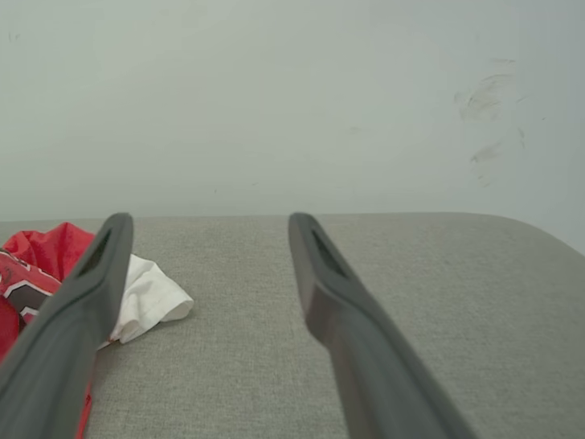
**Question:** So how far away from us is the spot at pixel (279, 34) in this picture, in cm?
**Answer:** 58.6 centimeters

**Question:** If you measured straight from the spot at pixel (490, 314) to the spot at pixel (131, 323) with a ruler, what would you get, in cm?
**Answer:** 28.8 centimeters

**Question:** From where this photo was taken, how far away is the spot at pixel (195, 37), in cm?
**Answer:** 57.3 centimeters

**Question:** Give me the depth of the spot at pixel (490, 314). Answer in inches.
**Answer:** 14.0 inches

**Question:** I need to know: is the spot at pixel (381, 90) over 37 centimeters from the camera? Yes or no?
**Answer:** yes

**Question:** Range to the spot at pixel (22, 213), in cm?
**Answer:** 66.5 centimeters

